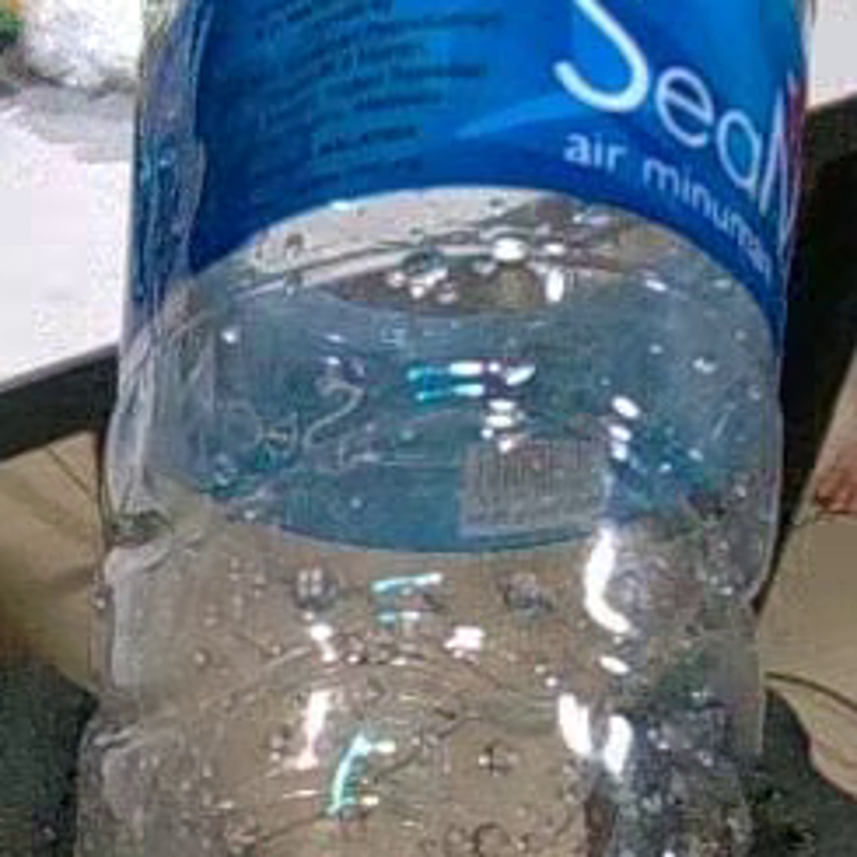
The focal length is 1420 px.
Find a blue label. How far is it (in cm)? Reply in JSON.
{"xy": [452, 8], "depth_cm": 8.4}
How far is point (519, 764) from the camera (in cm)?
7.1
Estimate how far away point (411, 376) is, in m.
0.08
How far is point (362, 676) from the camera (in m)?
0.07
